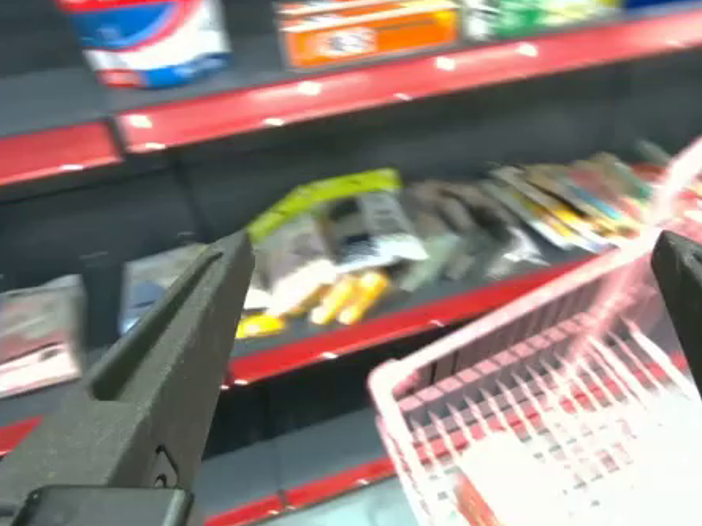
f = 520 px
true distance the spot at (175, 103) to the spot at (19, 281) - 673 mm.
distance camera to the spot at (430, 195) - 1013 mm.
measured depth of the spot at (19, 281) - 1036 mm.
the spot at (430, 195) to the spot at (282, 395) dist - 597 mm.
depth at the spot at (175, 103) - 560 mm.
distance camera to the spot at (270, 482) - 1132 mm.
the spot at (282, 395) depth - 1255 mm.
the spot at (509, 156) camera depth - 1095 mm.
